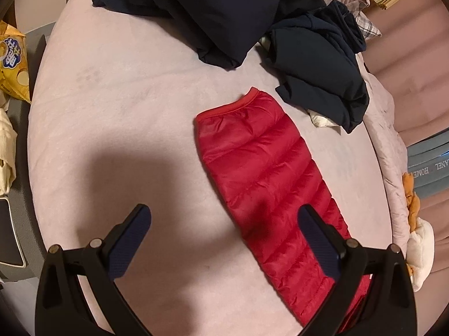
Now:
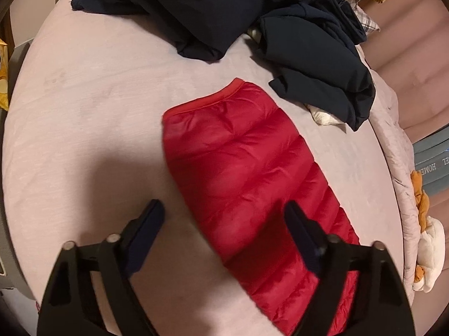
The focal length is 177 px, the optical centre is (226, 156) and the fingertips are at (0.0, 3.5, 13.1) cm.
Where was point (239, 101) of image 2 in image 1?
[256, 109]
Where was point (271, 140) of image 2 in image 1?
[280, 141]
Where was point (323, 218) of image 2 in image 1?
[317, 205]
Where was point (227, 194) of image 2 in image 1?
[247, 180]
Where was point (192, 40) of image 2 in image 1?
[214, 48]
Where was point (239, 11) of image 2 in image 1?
[256, 25]
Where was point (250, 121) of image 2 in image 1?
[265, 126]
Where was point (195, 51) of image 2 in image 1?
[215, 58]
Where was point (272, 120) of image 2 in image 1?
[280, 125]
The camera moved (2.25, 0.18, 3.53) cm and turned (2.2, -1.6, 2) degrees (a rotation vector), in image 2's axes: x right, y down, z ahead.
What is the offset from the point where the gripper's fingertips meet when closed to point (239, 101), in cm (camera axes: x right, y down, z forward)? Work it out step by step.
Match in image 1: (256, 109)
Lens distortion: small
Corrected for the turn = (256, 109) rotated by (-2.2, 1.6, -2) degrees = (259, 115)
Disparity in x = 259 − 239 = 20 px
Pixels from centre = 259 − 226 = 33 px
Depth = (focal length × move right − pixels from centre × move ahead) ÷ disparity = (177 × 2.25 − 33 × 3.53) ÷ 20 = (398.25 − 116.49) ÷ 20 = 281.76 ÷ 20 = 14.1 cm
Right of the camera = (x − centre x) × depth ÷ focal length = (239 − 226) × 14.1 ÷ 177 = 1.0 cm
Down from the camera = (y − centre y) × depth ÷ focal length = (101 − 156) × 14.1 ÷ 177 = -4.4 cm
Offset = (right, down, depth) − fingertips = (1.0, -4.4, 14.1) − (0.0, 3.5, 13.1) = (1.0, -7.9, 1.0) cm
Between the fingers? no
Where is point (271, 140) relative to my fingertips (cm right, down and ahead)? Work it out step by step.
Match in image 1: (280, 141)
Lens distortion: small
Corrected for the turn = (280, 141) rotated by (-2.2, 1.6, -2) degrees = (285, 146)
Disparity in x = 285 − 271 = 14 px
Pixels from centre = 285 − 226 = 59 px
Depth = (focal length × move right − pixels from centre × move ahead) ÷ disparity = (177 × 2.25 − 59 × 3.53) ÷ 14 = (398.25 − 208.27) ÷ 14 = 189.98 ÷ 14 = 13.6 cm
Right of the camera = (x − centre x) × depth ÷ focal length = (271 − 226) × 13.6 ÷ 177 = 3.5 cm
Down from the camera = (y − centre y) × depth ÷ focal length = (140 − 156) × 13.6 ÷ 177 = -1.2 cm
Offset = (right, down, depth) − fingertips = (3.5, -1.2, 13.6) − (0.0, 3.5, 13.1) = (3.5, -4.7, 0.5) cm
Between the fingers? no
